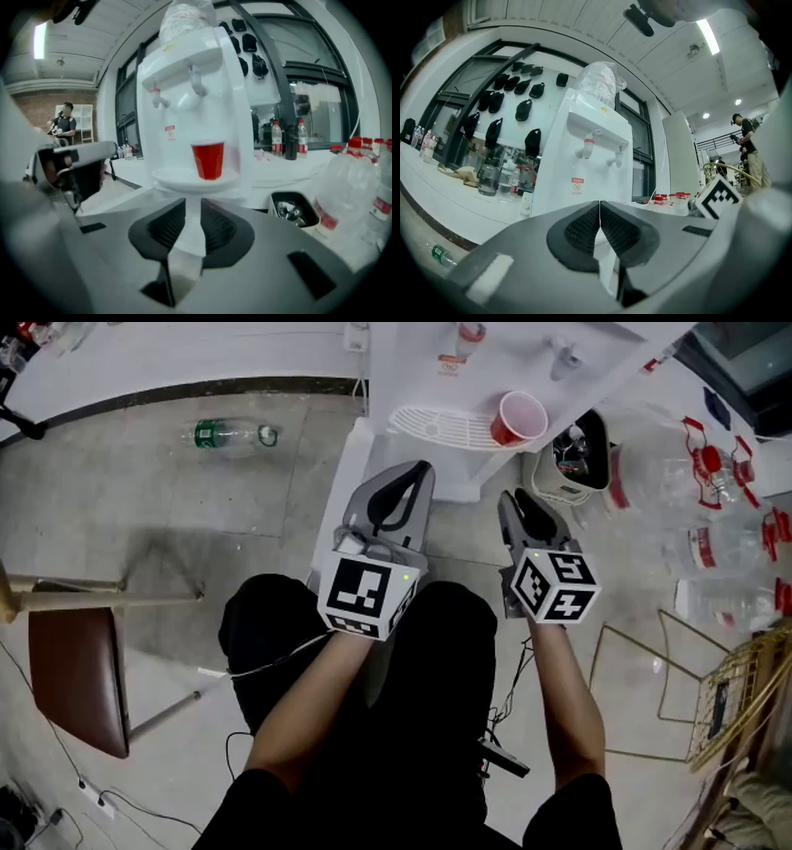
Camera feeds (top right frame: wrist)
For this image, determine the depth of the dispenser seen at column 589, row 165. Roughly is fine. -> 26 cm
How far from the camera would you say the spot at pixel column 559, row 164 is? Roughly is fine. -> 21 cm
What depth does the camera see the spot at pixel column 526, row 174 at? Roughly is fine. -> 77 cm
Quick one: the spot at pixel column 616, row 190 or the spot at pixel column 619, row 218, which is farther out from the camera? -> The spot at pixel column 616, row 190
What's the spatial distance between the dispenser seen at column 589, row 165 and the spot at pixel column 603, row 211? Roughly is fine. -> 17 cm
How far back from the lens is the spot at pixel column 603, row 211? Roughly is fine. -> 10 cm
